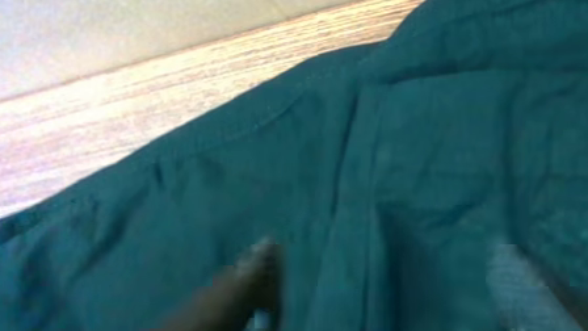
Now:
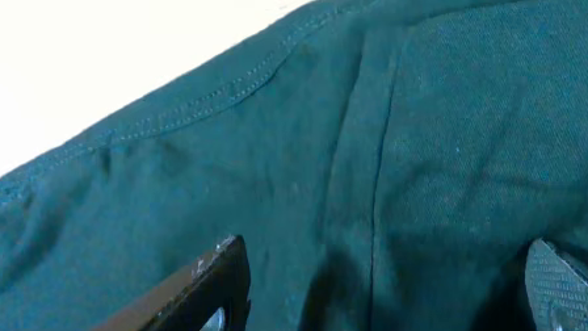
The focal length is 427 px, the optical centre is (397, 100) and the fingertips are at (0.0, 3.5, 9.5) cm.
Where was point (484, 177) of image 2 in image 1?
[429, 173]
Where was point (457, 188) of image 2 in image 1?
[412, 178]
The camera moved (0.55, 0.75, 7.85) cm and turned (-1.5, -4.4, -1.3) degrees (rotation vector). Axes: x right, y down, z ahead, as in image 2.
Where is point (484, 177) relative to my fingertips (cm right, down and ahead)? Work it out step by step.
Same point in image 1: (429, 173)
Lens distortion: small, but there's too little parallax to triangulate reliably
Estimated depth ≈ 11.8 cm
Right of the camera = (x - centre x) × depth / focal length = (484 - 397) × 11.8 / 427 = 2.4 cm
Down from the camera = (y - centre y) × depth / focal length = (177 - 100) × 11.8 / 427 = 2.1 cm
Offset = (right, down, depth) - fingertips = (2.4, 2.1, 11.8) - (0.0, 3.5, 9.5) = (2.4, -1.4, 2.3) cm
Between the fingers? no
